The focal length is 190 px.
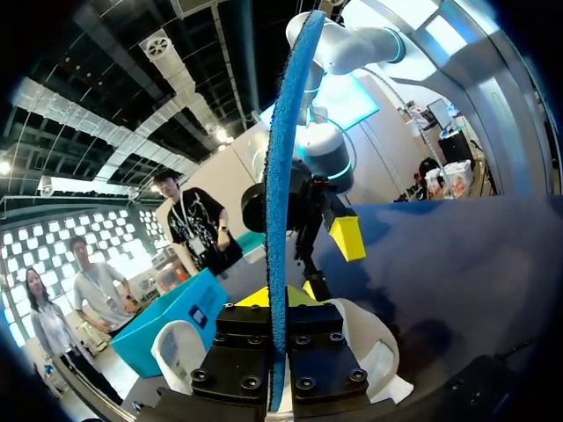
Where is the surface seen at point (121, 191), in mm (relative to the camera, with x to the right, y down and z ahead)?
(-5977, -918, 5104)

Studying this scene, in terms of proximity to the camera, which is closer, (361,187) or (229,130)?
(361,187)

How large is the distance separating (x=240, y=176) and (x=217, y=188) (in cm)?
33.0

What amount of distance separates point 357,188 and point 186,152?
636.0 cm

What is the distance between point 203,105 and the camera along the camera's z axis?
430.6cm

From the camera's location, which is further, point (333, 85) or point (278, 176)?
point (333, 85)

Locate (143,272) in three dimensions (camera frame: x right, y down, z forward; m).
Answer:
(-5.012, 2.086, 5.277)

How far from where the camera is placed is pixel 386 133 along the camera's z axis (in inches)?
83.39

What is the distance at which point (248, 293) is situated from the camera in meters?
0.57

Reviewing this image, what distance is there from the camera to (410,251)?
27.2 centimetres

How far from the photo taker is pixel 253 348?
6.2 centimetres

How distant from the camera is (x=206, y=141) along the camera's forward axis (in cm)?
611.0

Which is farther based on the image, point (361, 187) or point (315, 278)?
point (361, 187)

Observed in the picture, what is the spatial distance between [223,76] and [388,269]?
570.6 centimetres

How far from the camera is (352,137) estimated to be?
6.951 ft

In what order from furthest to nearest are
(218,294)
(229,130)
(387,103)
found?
(229,130)
(387,103)
(218,294)

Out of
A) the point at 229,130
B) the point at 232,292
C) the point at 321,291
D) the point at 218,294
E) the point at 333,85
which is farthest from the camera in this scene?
the point at 229,130

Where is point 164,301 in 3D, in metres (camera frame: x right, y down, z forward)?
(-0.477, 0.356, 0.605)

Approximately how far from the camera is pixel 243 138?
211.3 centimetres

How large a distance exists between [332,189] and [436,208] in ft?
1.03

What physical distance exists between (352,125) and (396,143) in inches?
45.82

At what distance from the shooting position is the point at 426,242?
257mm

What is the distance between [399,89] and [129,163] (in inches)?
290.55
